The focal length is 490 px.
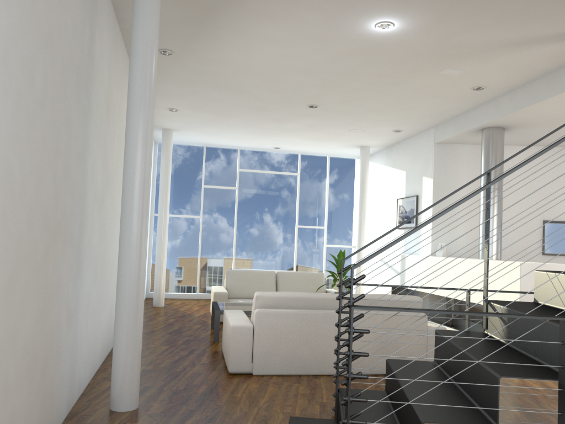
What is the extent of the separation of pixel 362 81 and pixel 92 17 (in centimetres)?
254

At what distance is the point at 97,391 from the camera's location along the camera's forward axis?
2866mm

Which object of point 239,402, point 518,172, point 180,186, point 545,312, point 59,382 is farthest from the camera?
point 180,186

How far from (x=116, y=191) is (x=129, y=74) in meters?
1.35

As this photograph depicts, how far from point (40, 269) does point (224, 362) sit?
2.07 metres

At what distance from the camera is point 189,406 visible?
267cm

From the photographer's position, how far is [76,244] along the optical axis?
248 cm

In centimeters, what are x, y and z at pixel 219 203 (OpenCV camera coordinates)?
(-100, -34, 781)

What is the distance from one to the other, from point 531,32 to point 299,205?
16.7 ft

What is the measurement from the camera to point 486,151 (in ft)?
16.5

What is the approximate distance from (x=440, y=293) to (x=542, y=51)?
2425 mm

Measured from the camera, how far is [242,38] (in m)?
3.60

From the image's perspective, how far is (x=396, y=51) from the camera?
370cm

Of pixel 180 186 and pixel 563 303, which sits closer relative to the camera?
pixel 563 303

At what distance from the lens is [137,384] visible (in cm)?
260

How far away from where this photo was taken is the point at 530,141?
5573mm

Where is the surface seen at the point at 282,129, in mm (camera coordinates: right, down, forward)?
(-4, -1244, 6384)

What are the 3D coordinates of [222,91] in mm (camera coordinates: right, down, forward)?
(-603, -1331, 4880)

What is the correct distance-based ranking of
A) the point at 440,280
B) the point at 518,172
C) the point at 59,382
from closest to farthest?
the point at 59,382 < the point at 440,280 < the point at 518,172

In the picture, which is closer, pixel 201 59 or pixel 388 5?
pixel 388 5

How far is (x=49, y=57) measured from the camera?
72.8 inches

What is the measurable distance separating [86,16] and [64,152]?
784mm

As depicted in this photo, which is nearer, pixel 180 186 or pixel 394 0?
pixel 394 0
